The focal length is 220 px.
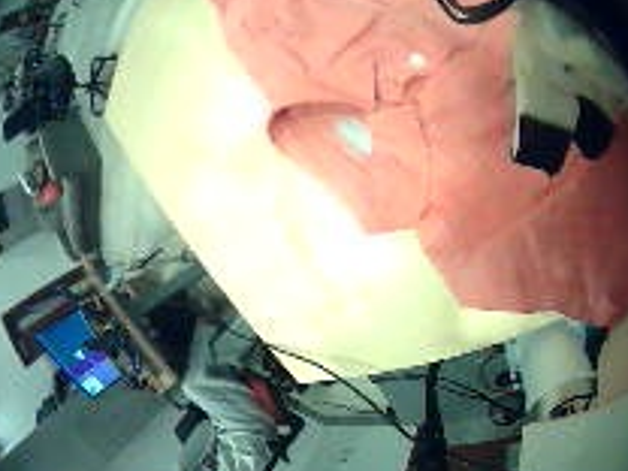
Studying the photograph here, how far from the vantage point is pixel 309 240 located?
0.28m

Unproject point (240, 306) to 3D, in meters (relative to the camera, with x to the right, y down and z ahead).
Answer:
(-0.137, 0.130, 0.390)

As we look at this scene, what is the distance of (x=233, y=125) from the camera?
0.885 feet

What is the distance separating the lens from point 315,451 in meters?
1.33

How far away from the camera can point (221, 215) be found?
0.33m

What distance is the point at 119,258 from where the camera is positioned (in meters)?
2.55

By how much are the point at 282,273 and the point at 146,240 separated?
2.33 m

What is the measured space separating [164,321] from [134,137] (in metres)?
1.67

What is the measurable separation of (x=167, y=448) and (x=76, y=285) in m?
3.31

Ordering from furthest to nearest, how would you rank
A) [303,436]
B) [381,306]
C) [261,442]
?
1. [303,436]
2. [261,442]
3. [381,306]

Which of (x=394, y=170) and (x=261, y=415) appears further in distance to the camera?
(x=261, y=415)

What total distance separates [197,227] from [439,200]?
35.6 cm

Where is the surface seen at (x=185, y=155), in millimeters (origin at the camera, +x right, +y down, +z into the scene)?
(-195, -135, 320)

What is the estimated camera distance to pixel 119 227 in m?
2.19

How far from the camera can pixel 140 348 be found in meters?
0.78

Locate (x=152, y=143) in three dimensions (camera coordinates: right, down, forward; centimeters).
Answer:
(-28.2, -18.3, 34.3)

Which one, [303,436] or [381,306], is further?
[303,436]

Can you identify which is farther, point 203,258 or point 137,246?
point 137,246

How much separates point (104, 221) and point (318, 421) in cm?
369.3

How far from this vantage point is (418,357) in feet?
0.88

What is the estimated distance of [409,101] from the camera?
183mm

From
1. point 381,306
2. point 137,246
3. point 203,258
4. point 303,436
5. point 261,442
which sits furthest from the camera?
point 137,246

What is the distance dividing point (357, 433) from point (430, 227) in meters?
1.90
